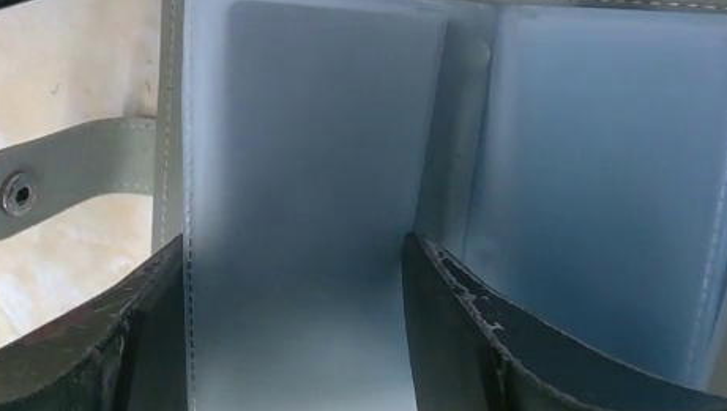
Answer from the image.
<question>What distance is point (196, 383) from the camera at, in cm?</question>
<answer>13</answer>
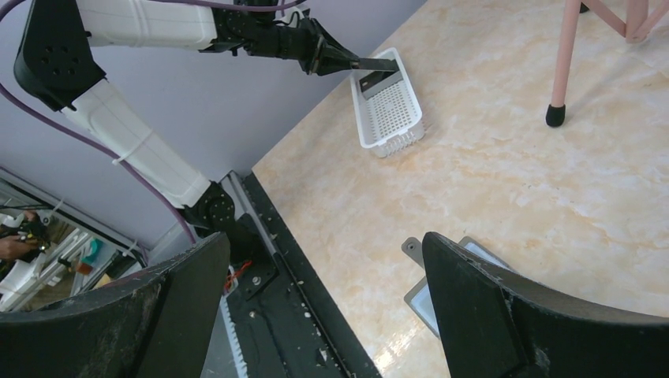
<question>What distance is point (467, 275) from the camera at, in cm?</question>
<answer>10</answer>
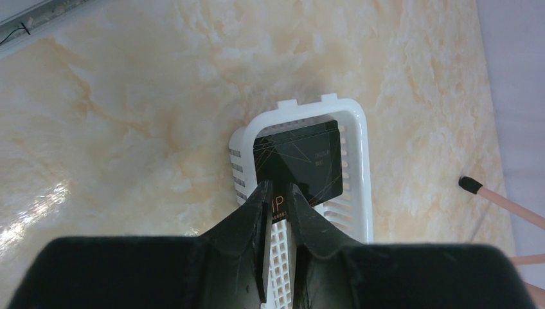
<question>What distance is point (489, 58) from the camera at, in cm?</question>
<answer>41</answer>
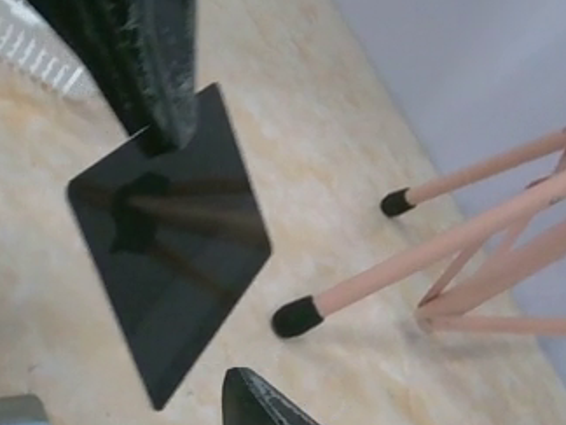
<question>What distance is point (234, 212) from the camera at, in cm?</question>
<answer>21</answer>
